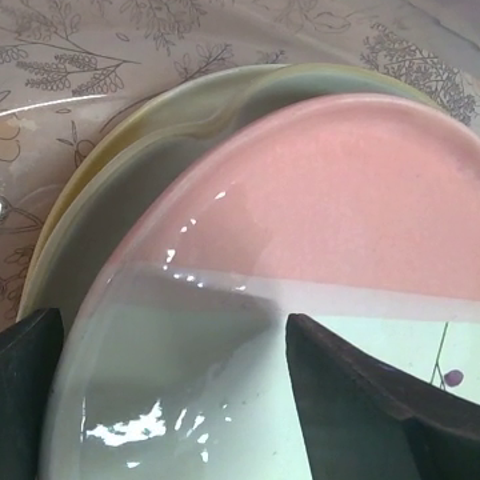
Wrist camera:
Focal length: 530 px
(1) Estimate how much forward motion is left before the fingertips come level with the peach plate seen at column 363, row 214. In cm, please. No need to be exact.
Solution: 3cm
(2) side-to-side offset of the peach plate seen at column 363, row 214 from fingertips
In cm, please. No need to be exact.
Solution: 6cm right
